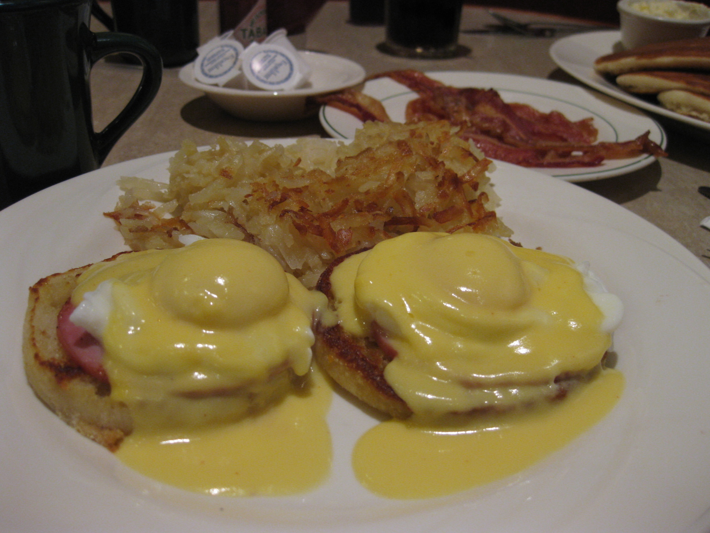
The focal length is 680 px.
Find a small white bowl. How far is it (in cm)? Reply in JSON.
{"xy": [281, 99], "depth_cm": 35.7}
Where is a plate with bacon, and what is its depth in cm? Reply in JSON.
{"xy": [509, 119], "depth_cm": 35.3}
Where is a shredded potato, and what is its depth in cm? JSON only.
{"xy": [316, 195], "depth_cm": 25.8}
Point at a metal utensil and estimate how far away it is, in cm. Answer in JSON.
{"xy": [538, 26], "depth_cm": 61.1}
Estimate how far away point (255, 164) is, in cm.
26.6
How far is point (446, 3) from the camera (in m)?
0.468
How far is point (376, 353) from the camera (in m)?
0.217
